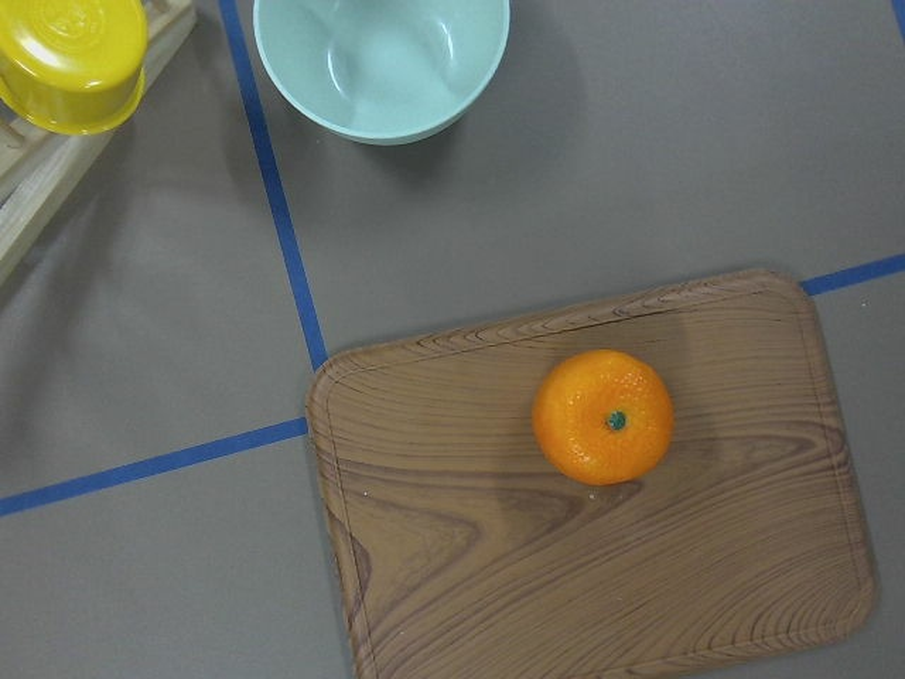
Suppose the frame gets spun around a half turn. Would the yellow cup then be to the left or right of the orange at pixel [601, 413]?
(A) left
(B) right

B

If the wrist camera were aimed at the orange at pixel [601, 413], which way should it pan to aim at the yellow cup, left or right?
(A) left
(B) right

A

